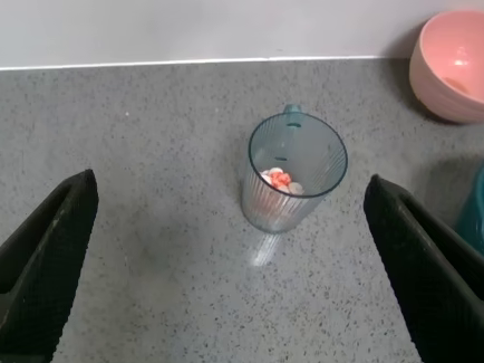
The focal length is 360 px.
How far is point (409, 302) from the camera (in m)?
0.094
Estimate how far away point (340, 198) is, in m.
0.407
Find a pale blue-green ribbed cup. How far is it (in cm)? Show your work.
Location: (296, 144)
Edge pixels: (243, 210), (327, 125)
Span in the image = √((327 − 243)² + (210 − 125)²) = 120 px
Physical span ≈ 11.4 cm
Depth = focal length × physical span ÷ span in the image = 360 × 11.4 ÷ 120 = 34.2 cm
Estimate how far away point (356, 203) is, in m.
0.404
